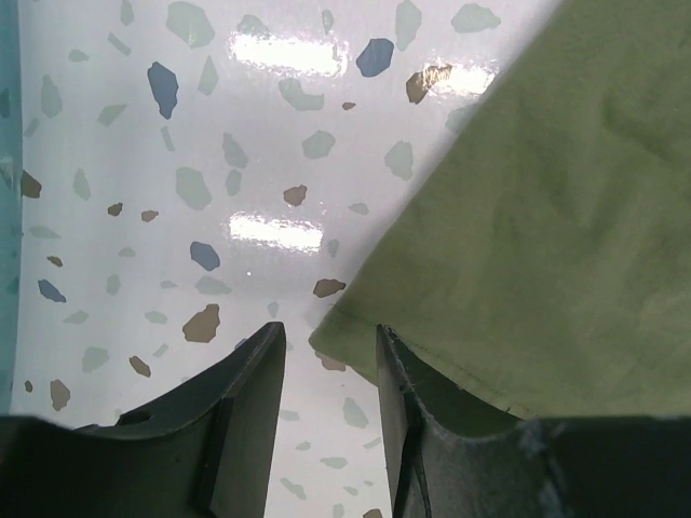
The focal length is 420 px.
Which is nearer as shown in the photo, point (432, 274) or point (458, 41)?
point (458, 41)

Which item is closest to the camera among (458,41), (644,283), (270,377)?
(270,377)

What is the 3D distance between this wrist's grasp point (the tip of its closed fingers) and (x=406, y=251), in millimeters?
57

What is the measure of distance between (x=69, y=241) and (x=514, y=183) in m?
0.21

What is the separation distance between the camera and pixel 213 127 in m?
0.18

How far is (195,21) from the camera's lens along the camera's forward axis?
16.6 centimetres

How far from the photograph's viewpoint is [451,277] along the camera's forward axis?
7.38 inches

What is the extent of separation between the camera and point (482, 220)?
0.18 metres

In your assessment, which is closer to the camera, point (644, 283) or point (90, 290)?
point (644, 283)

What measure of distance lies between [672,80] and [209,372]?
0.19 meters

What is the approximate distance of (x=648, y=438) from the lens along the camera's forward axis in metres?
0.03

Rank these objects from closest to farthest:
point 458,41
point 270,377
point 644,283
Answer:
point 270,377 < point 458,41 < point 644,283

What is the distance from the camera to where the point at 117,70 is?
0.17 meters

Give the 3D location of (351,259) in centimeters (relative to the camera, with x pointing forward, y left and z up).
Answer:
(19.0, 0.0, 0.1)

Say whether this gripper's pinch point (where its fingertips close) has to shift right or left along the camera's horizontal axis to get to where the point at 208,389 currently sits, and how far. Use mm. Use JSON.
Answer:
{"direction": "left", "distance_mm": 22}

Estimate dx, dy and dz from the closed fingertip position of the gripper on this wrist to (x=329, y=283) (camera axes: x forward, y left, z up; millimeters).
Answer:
(46, 2, 15)

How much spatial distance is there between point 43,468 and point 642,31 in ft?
0.67

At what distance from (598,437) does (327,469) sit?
0.22 meters

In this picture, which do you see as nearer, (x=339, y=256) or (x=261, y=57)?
(x=261, y=57)

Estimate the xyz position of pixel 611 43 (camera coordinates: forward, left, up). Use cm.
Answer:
(15.3, -9.6, 8.1)

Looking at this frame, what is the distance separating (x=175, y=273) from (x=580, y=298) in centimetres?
18.6

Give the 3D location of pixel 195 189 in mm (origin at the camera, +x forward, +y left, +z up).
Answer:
(187, 70, 33)

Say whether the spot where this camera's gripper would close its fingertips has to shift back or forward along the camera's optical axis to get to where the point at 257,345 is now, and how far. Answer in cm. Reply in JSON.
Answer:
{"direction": "back", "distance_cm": 3.1}

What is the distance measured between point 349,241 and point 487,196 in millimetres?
62

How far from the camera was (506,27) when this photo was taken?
15.5cm

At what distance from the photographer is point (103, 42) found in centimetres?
17.2

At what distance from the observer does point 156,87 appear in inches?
6.91
